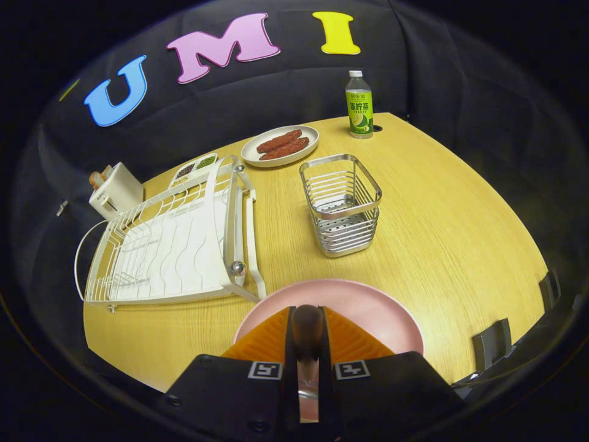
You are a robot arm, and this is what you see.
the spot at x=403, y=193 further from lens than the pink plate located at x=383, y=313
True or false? True
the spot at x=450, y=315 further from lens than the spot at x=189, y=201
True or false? False
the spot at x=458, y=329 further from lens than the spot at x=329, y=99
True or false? False
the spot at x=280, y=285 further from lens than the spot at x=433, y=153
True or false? False
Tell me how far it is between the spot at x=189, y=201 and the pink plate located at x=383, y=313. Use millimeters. 443 mm
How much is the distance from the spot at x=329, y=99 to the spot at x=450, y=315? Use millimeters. 753 mm
